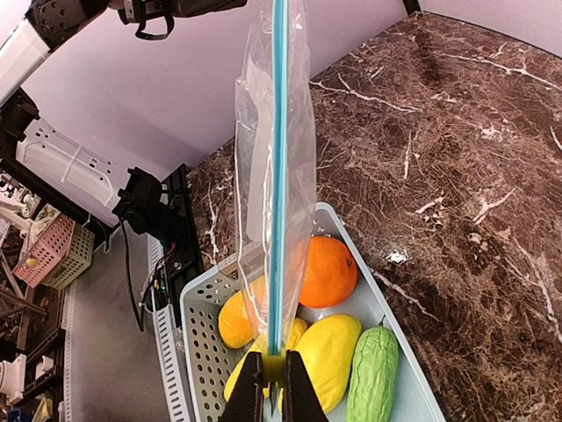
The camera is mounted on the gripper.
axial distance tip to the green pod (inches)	4
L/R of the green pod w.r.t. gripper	right
